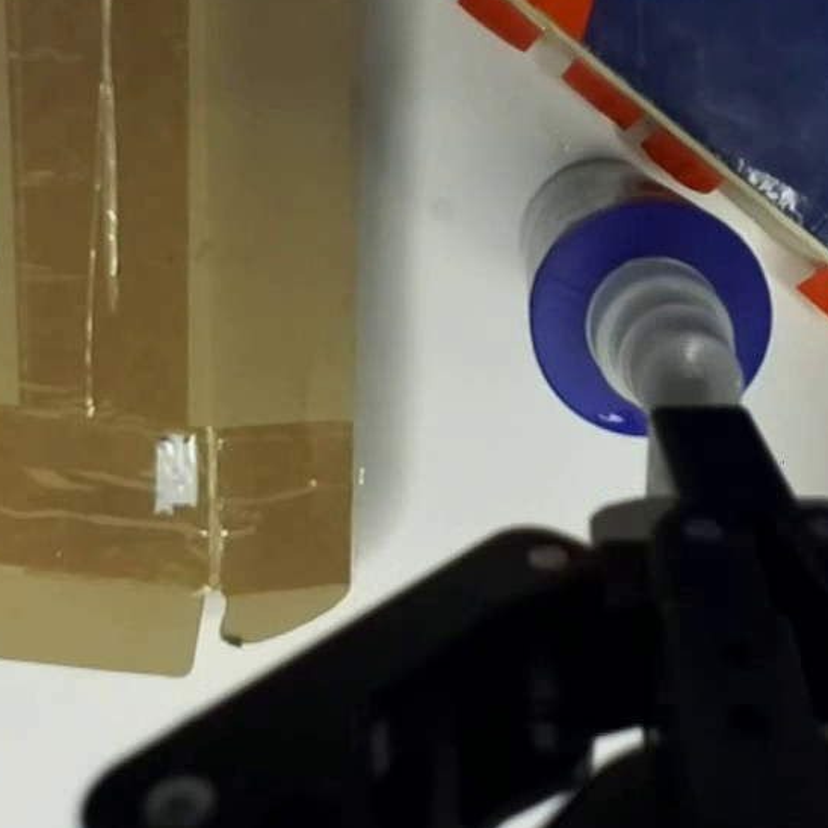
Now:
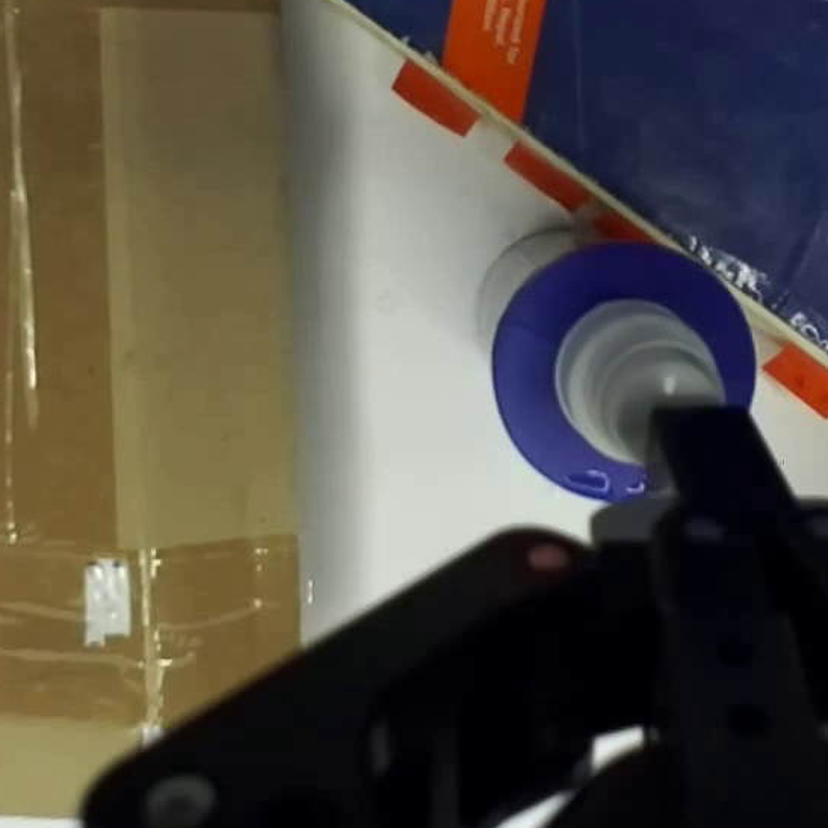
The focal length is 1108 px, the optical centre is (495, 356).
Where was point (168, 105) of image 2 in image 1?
[249, 8]
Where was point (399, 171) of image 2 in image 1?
[461, 84]
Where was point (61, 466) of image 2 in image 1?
[138, 347]
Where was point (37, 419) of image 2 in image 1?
[116, 302]
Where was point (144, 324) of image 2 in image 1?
[219, 217]
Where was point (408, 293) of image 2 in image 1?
[462, 202]
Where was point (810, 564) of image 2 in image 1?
on the gripper
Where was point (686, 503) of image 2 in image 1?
on the gripper
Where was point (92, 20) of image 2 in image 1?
out of view
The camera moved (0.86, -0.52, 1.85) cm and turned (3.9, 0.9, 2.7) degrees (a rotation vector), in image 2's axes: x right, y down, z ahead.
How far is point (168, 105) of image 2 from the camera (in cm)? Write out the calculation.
Same point in image 1: (249, 8)
Lens distortion: small
With the camera's turn undone = (249, 8) rotated by (-3.9, -0.9, -2.7) degrees = (221, 100)
Disparity in x = 221 - 168 = 53 px
Pixels from centre = 221 - 495 = -274 px
Depth = (focal length × move right - pixels from centre × move ahead) / disparity = (1108 × 0.86 - (-274) × 1.85) / 53 = (952.88 - (-506.9)) / 53 = 1459.78 / 53 = 27.5 cm
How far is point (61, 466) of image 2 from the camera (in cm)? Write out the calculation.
Same point in image 1: (138, 347)
Lens distortion: small
With the camera's turn undone = (138, 347) rotated by (-3.9, -0.9, -2.7) degrees = (120, 440)
Disparity in x = 120 - 61 = 59 px
Pixels from centre = 120 - 495 = -375 px
Depth = (focal length × move right - pixels from centre × move ahead) / disparity = (1108 × 0.86 - (-375) × 1.85) / 59 = (952.88 - (-693.75)) / 59 = 1646.63 / 59 = 27.9 cm
